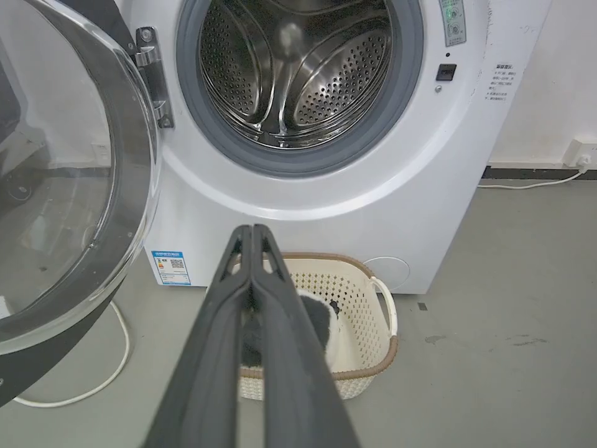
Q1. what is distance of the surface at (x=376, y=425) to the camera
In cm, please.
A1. 51.9 cm

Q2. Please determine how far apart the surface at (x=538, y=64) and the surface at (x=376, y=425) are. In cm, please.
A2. 103.7 cm

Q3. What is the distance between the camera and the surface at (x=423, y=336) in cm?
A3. 65.5 cm

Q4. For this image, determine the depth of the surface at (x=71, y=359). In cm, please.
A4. 55.2 cm

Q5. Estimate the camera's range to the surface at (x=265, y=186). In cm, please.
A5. 53.1 cm

